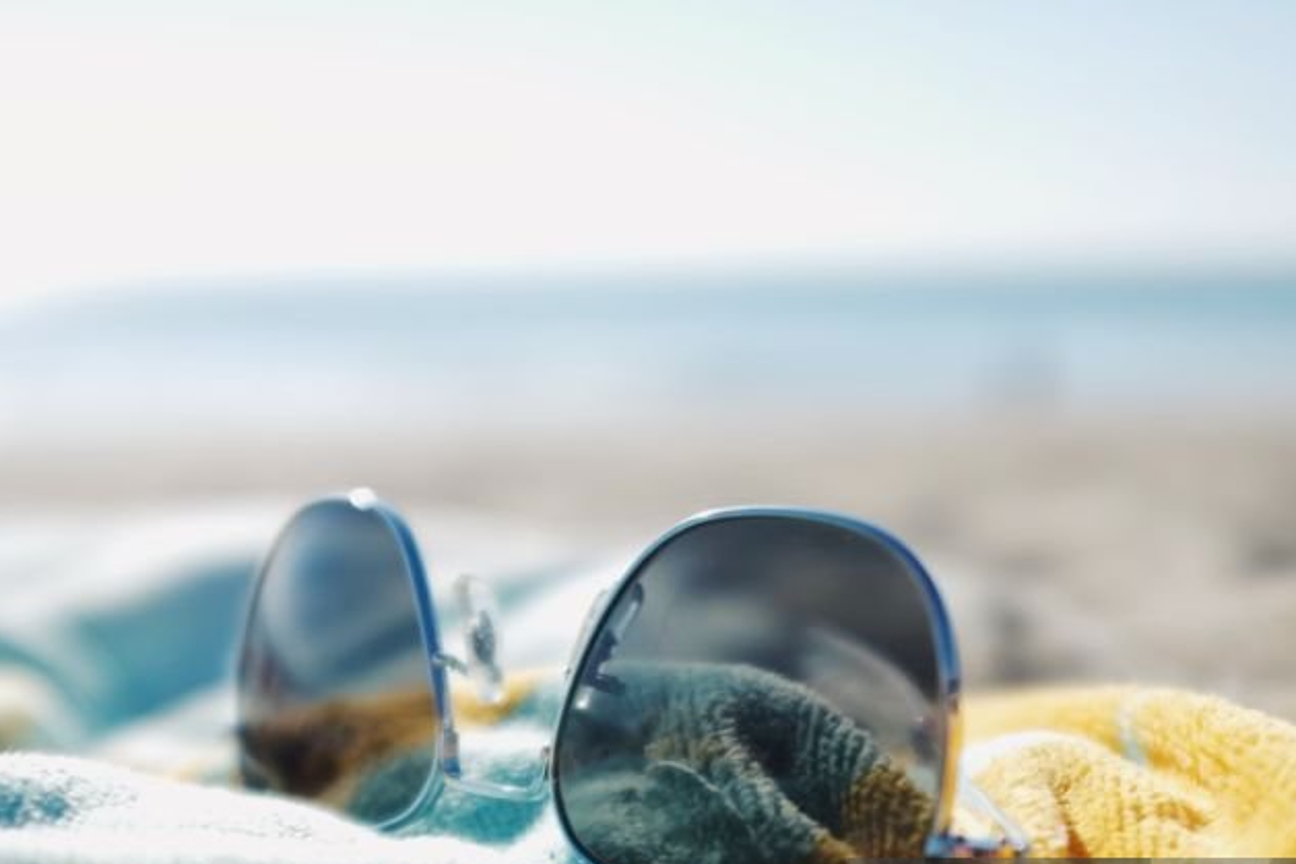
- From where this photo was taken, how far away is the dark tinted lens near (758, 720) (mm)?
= 287
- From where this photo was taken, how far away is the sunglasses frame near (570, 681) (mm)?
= 301
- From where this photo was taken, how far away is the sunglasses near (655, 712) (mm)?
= 295
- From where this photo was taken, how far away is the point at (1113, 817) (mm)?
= 277
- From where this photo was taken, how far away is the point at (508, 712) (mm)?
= 351
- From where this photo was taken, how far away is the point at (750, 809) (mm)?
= 284
